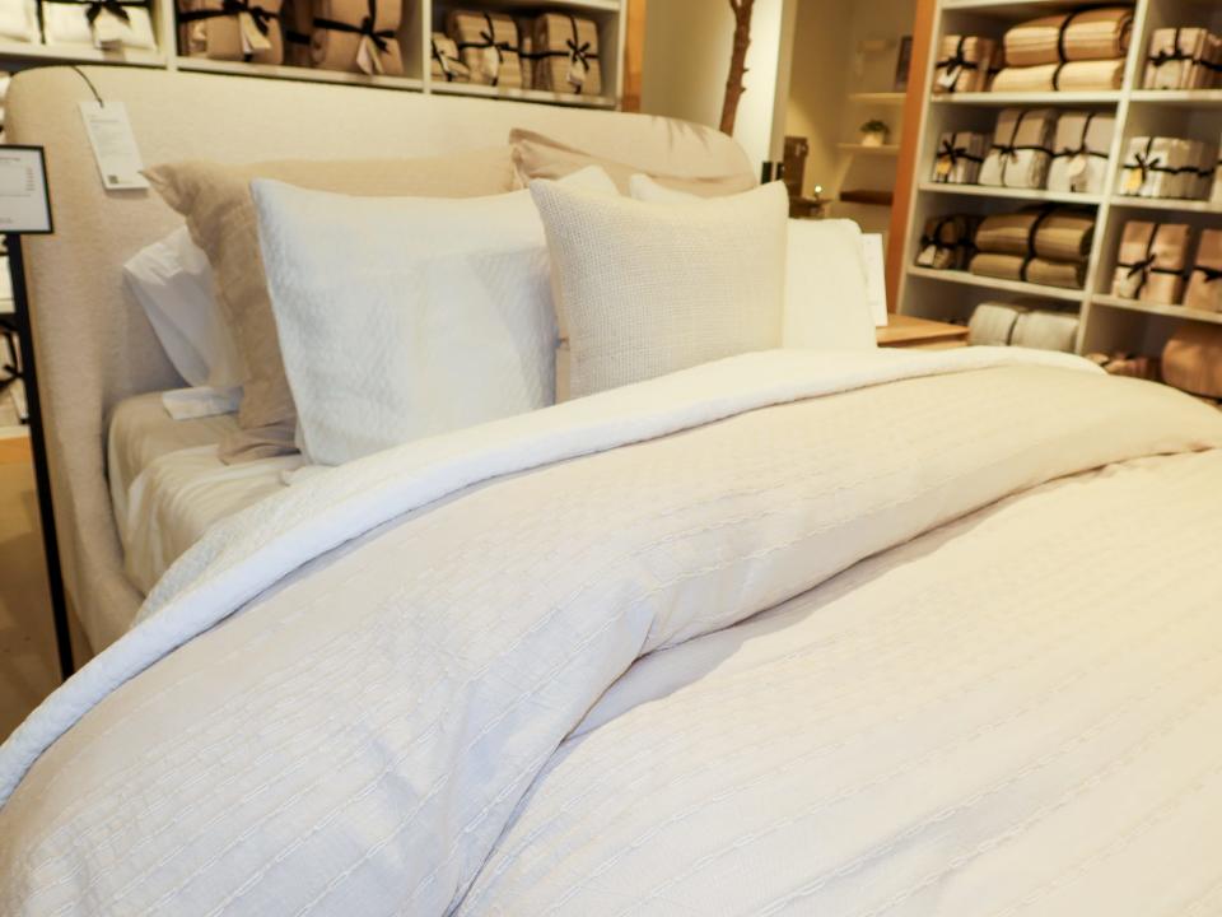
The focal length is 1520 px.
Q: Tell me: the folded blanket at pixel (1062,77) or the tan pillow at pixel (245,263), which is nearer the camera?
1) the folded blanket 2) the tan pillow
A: 2
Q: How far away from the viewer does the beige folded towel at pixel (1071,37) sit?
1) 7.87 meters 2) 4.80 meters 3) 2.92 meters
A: 2
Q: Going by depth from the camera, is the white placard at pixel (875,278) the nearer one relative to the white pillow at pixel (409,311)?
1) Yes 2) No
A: 2
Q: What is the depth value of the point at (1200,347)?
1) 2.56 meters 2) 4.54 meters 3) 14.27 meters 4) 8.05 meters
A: 2
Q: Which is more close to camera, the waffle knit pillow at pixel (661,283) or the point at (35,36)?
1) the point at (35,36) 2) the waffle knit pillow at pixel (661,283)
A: 2
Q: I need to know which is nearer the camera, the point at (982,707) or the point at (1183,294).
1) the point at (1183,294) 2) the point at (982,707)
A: 2
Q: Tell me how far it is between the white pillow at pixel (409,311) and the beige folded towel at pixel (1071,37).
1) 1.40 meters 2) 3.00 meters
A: 2
